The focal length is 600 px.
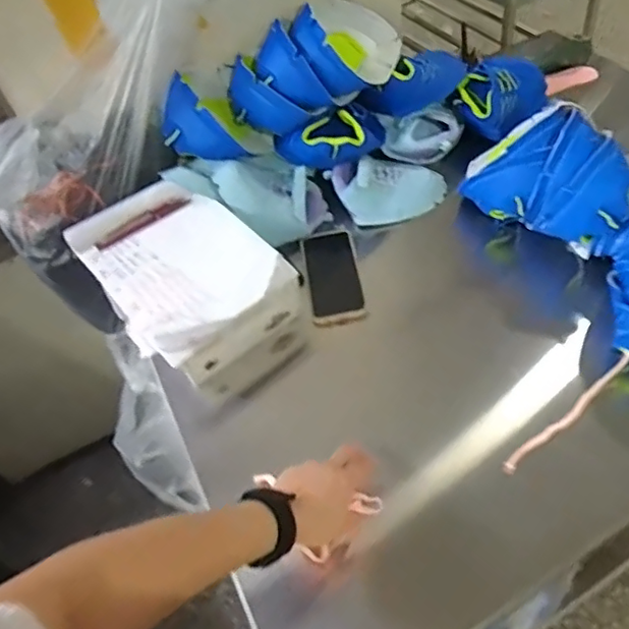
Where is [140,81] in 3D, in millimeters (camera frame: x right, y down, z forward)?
(-239, -322, 811)

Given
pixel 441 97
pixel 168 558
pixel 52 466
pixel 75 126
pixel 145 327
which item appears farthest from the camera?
pixel 52 466

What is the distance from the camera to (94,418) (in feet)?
4.755

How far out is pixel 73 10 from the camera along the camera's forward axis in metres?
0.803

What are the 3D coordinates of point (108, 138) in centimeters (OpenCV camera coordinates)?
(-28.8, -24.8, 83.5)

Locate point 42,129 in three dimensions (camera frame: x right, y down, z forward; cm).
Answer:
(-37.5, -25.7, 82.8)

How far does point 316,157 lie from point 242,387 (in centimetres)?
37.1

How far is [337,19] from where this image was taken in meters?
0.950

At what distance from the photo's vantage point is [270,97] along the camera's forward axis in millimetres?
884

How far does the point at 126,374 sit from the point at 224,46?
60.7 centimetres

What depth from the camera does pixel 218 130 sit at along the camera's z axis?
0.879m

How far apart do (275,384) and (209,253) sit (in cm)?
21.0

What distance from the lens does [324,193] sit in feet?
3.080

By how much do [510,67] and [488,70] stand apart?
0.169 feet

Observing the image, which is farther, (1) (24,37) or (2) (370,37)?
(2) (370,37)

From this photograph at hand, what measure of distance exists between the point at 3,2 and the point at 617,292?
0.894m

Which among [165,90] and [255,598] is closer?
[165,90]

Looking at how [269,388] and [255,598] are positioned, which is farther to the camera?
[255,598]

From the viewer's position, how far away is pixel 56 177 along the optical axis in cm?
84.7

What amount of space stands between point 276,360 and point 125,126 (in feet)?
1.285

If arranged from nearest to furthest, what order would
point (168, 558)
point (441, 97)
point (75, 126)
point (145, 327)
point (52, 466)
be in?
point (168, 558) < point (145, 327) < point (75, 126) < point (441, 97) < point (52, 466)

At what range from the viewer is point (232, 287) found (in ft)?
2.468

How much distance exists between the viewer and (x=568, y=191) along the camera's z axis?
0.750 metres
